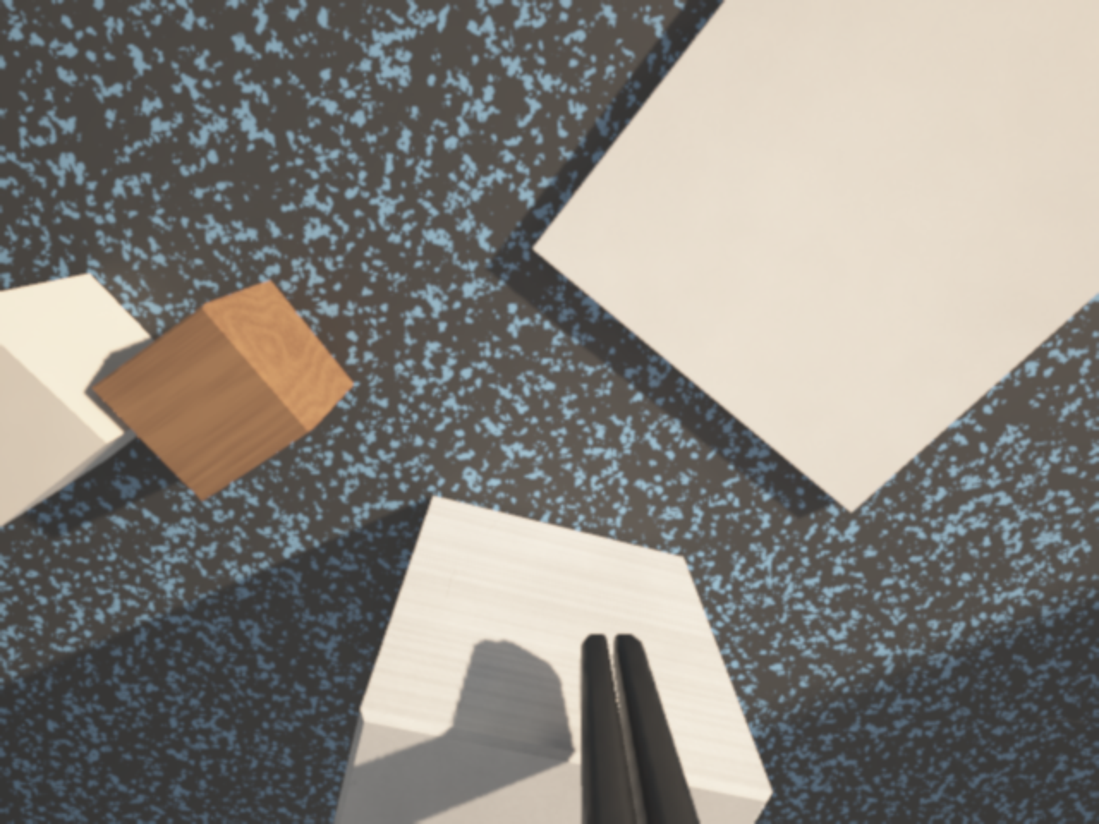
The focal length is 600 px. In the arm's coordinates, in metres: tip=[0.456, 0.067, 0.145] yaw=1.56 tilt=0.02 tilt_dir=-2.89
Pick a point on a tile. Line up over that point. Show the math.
Tile: at (852, 215)
Where the gripper would land: (586, 488)
Gap right in the image: about 0.044 m
Gap up in the image: about 0.055 m
Image right, in the arm's axes = (cos(yaw), sin(yaw)) = (cos(1.56), sin(1.56)) = (0.011, 1.000)
Image up, in the arm's axes = (-sin(yaw), cos(yaw)) = (-1.000, 0.011)
Move = gap right * image right + gap up * image up = 0.044 * (0.011, 1.000) + 0.055 * (-1.000, 0.011) = (-0.055, 0.045) m
Goal = tip + move = (0.456, 0.067) + (-0.055, 0.045) = (0.401, 0.112) m
Distance to move = sqrt((-0.055)^2 + 0.045^2) = 0.071 m
Lined up before the move (within 0.02 m)? 0.071 >= 0.02, so no
